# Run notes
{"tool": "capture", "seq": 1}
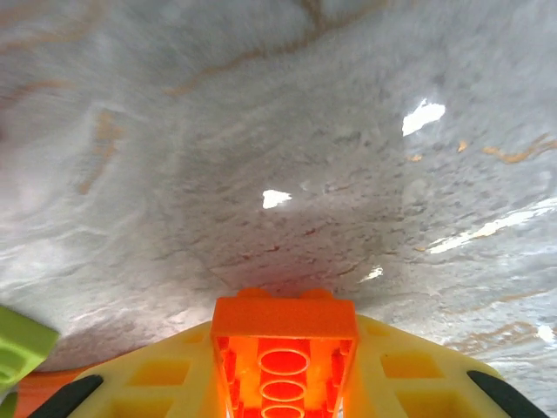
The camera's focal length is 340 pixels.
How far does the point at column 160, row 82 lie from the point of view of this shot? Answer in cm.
Roughly 6.4cm.
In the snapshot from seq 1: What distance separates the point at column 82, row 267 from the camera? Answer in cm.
9.4cm or so.
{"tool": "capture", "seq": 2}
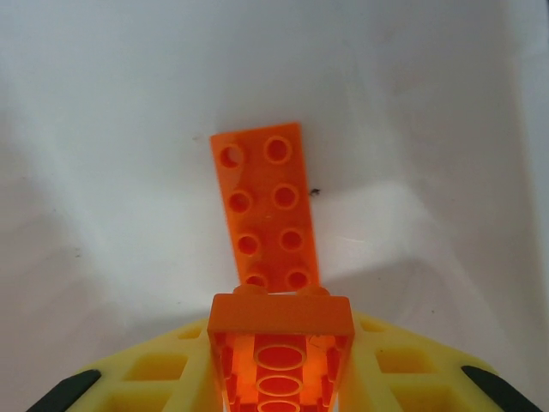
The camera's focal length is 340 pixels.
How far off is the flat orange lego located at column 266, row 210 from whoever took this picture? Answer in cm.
Close to 12.1cm.
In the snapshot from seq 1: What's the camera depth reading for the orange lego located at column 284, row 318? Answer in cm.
It's 7.7cm away.
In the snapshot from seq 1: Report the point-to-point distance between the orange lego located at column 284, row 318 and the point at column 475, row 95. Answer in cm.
Around 5.9cm.
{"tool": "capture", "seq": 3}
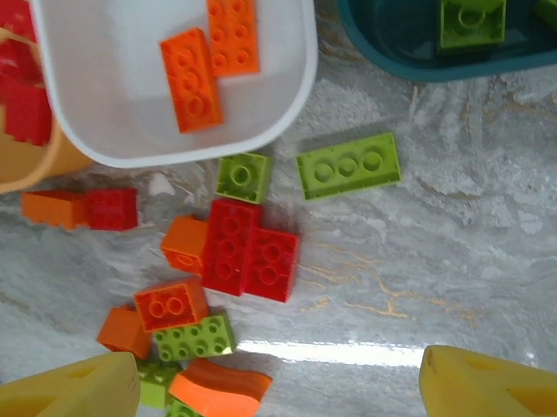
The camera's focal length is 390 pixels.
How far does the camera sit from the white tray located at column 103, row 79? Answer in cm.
27.5cm, roughly.
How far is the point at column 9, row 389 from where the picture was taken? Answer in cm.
The camera is 7.0cm from the point at column 9, row 389.
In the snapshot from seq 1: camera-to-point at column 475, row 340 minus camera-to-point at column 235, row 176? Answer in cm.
Around 3.1cm, I think.
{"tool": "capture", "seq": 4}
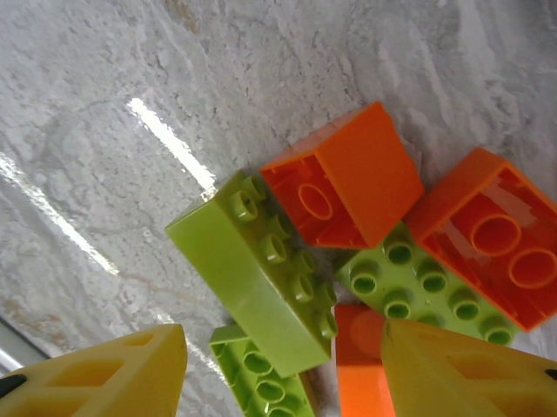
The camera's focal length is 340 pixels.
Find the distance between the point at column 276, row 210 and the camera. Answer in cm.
Depth: 12.2cm.
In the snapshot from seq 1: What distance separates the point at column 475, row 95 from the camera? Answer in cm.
I'd say 6.3cm.
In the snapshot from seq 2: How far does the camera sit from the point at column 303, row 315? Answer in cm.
Around 7.3cm.
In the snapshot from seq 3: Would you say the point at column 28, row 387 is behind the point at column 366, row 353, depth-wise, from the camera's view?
no
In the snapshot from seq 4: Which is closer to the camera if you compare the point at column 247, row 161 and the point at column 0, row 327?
I'd say the point at column 247, row 161.
